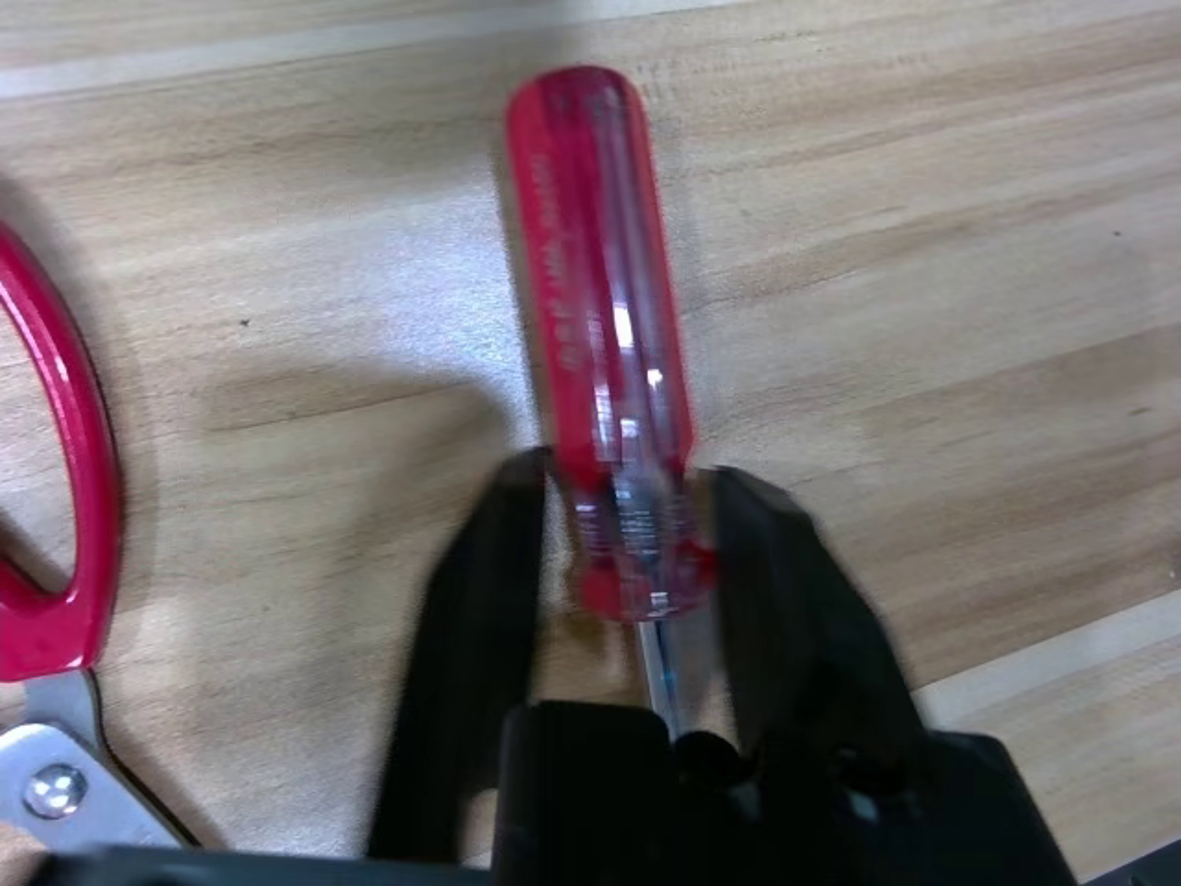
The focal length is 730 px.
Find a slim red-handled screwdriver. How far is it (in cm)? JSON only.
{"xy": [602, 331], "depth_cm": 10.5}
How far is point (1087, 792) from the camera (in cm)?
13.6
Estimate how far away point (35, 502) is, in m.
0.11
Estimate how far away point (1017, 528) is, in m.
0.13
